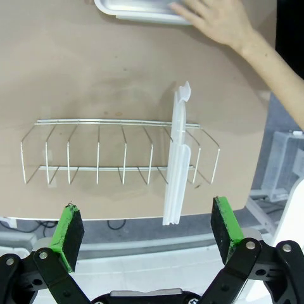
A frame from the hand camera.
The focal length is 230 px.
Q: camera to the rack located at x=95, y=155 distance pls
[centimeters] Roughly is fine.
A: Roughly 41 centimeters from the viewpoint.
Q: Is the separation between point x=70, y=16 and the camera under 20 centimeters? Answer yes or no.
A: no
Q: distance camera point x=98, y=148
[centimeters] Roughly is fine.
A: 40 centimeters from the camera.
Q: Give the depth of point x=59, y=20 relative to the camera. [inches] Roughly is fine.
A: Somewhere near 13 inches.
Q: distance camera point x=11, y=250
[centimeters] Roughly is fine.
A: Somewhere near 145 centimeters.
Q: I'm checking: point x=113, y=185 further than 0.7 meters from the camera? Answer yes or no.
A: no
